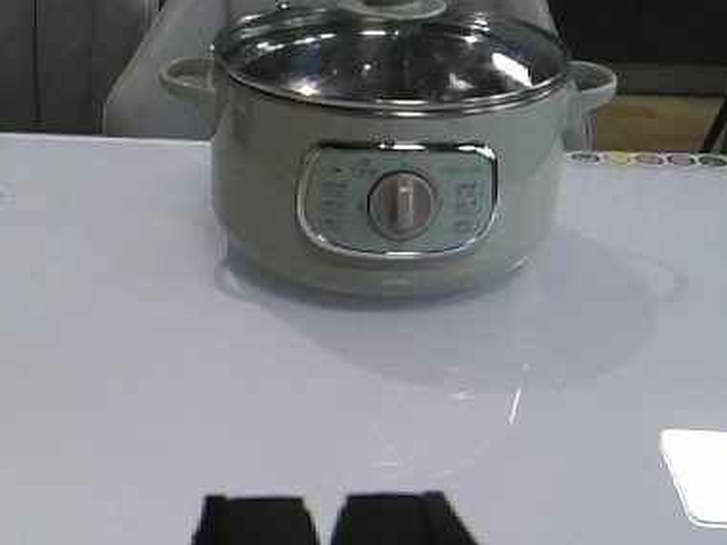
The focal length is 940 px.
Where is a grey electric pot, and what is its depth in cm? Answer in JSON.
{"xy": [387, 150], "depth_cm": 54.5}
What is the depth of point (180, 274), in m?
0.657
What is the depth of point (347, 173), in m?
0.553
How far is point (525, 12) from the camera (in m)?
0.923
